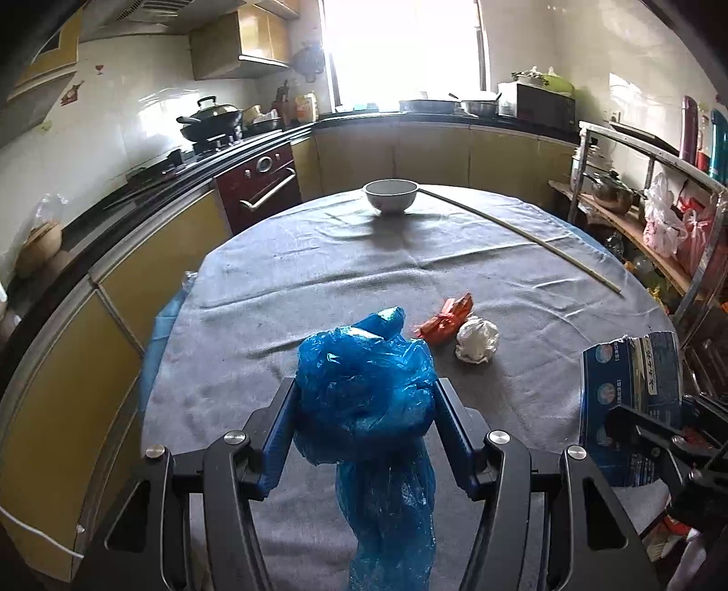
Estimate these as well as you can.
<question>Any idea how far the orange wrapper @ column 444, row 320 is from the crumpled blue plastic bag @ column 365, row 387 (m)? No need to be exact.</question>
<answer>Roughly 0.21 m in a straight line.</answer>
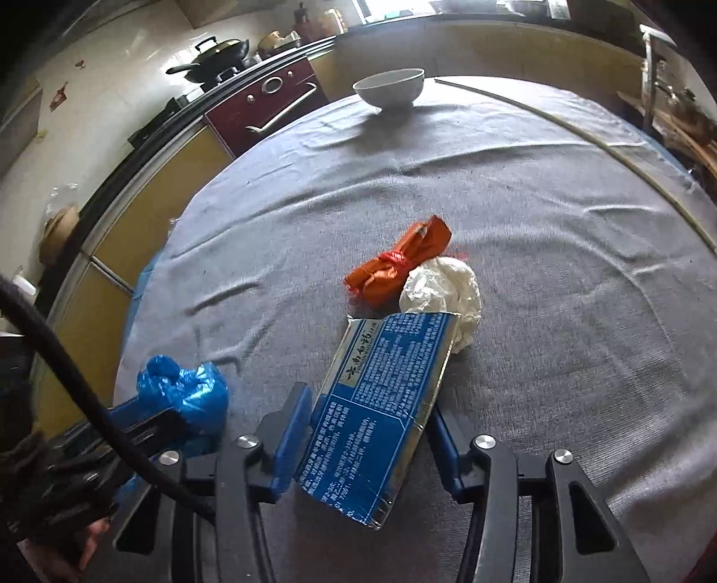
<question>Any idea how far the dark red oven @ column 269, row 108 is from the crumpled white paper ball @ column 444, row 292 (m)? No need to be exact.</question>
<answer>Roughly 0.85 m in a straight line.</answer>
